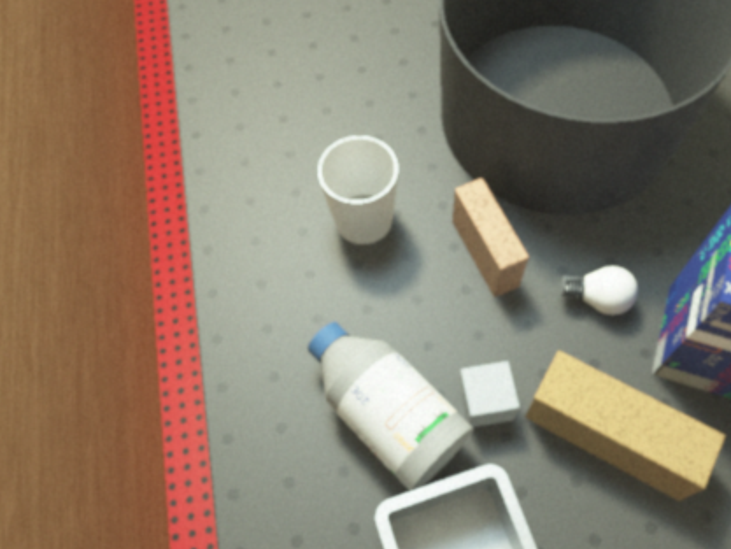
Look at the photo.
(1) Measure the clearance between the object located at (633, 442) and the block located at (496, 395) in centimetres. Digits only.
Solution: 0.8
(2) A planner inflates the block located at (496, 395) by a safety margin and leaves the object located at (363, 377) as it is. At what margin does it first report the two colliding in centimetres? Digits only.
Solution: 0.5
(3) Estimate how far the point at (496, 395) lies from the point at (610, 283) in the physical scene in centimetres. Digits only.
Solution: 12.3
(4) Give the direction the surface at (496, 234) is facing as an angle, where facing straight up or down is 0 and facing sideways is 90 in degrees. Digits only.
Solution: 0
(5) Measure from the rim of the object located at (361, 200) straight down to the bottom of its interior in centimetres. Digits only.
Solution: 7.3
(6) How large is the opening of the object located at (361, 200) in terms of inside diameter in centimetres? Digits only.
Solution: 5.7
